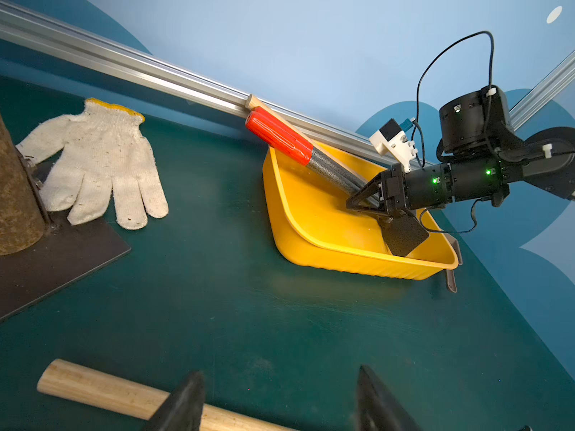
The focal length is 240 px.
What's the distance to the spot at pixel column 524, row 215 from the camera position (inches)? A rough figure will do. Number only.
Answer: 24
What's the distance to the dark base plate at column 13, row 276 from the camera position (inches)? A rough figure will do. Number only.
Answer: 7
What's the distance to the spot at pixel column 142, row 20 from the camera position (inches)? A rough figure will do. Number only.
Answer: 13
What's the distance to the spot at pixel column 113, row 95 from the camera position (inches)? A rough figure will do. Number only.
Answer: 15
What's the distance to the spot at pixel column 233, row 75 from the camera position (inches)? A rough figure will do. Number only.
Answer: 16
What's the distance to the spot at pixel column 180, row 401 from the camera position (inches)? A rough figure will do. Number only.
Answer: 3
